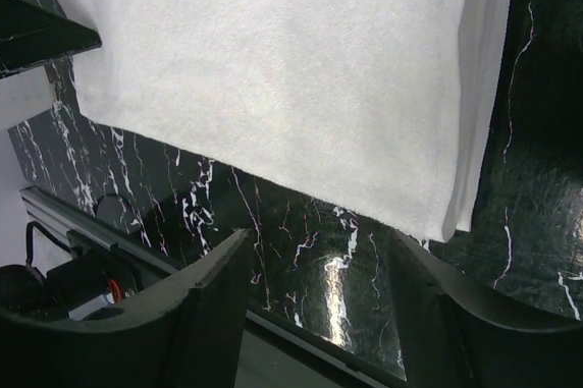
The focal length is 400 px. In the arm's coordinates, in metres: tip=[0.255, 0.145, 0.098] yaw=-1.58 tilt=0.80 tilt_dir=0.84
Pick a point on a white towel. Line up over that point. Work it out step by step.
White towel: pixel (326, 65)
Going straight down, the gripper lands at: (412, 179)
Error right in the image ≈ -0.056 m
Error up in the image ≈ 0.054 m
Image right, in the arm's axes = (cos(yaw), sin(yaw)) = (cos(-1.58), sin(-1.58)) = (-0.009, -1.000)
Image up, in the arm's axes = (-sin(yaw), cos(yaw)) = (1.000, -0.009)
Move = error right × image right + error up × image up = -0.056 × (-0.009, -1.000) + 0.054 × (1.000, -0.009) = (0.055, 0.056) m
New position = tip + move = (0.255, 0.145) + (0.055, 0.056) = (0.310, 0.201) m
Distance to move = √(0.055² + 0.056²) = 0.078 m
Lined up before moving (within 0.02 m)? 0.078 ≥ 0.02, so no
